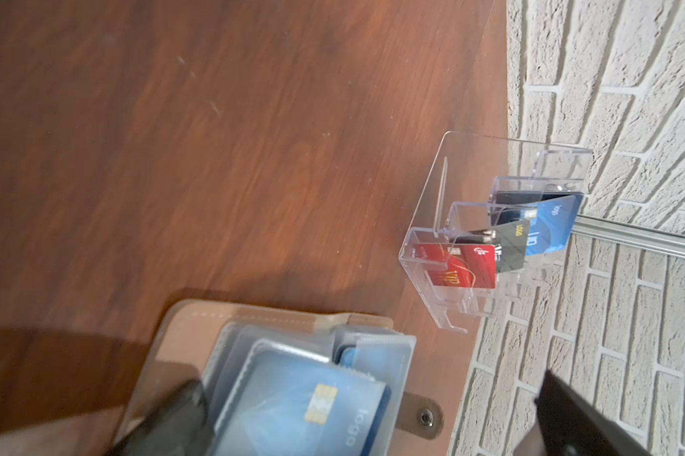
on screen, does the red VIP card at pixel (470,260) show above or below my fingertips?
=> above
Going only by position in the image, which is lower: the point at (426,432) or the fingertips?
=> the point at (426,432)
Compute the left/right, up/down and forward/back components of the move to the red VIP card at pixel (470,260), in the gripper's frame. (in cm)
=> 7.1 cm right, 6.3 cm down, 13.9 cm forward
